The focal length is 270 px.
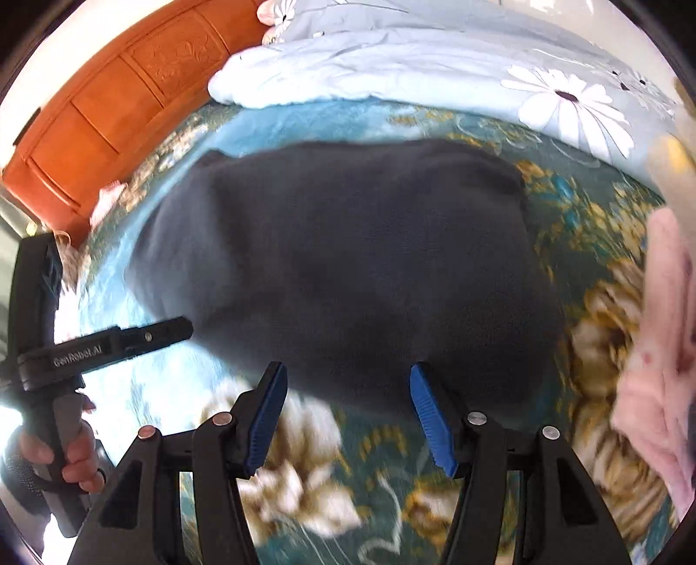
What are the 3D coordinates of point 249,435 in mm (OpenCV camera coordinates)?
(-30, 42, 69)

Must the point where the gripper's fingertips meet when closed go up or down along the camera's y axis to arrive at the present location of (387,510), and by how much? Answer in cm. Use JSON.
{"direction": "down", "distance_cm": 12.3}

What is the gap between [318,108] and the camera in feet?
1.192

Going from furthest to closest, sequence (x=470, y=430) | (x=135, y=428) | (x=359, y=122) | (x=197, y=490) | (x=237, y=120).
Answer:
1. (x=237, y=120)
2. (x=359, y=122)
3. (x=135, y=428)
4. (x=470, y=430)
5. (x=197, y=490)

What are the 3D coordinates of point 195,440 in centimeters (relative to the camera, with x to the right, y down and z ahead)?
(-4.5, 4.2, 6.1)

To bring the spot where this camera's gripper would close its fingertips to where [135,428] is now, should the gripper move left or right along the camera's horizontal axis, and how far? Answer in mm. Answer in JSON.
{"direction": "left", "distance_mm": 276}

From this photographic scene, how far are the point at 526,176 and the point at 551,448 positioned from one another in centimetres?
25.0

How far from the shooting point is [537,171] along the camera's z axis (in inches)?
7.63

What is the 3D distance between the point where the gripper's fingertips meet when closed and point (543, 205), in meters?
0.236

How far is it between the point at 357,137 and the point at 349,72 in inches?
9.28

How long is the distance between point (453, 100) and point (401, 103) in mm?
74

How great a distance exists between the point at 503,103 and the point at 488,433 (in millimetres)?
383

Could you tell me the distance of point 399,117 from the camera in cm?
28.5

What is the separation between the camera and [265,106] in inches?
16.37

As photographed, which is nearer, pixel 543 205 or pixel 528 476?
pixel 528 476

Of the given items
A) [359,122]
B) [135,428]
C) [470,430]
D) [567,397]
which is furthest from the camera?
[359,122]

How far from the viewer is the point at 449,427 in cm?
7.2

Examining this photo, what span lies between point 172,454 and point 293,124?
475 millimetres

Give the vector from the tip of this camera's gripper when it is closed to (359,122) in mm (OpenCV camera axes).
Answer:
(17, -284, 186)

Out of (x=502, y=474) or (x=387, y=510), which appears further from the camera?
(x=387, y=510)

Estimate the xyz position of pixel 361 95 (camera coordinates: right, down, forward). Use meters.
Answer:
(0.023, -0.327, 0.337)

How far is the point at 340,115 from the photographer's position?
33.7 cm

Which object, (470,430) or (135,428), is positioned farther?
(135,428)

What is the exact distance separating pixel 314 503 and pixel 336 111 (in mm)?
491

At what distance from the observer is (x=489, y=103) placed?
244 mm

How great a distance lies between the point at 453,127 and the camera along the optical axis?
0.809 feet

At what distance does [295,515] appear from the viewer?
0.165m
